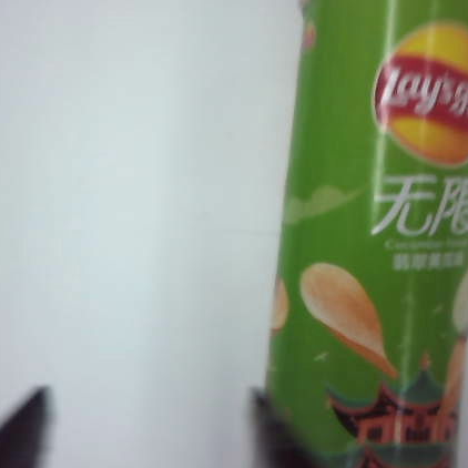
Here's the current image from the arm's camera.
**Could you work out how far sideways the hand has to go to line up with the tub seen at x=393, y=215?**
From here, 6.2 centimetres to the right.

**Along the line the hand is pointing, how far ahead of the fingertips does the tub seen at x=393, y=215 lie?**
The tub seen at x=393, y=215: 5.4 centimetres.

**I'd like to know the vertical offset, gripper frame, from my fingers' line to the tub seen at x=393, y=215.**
Just 1.0 centimetres up.

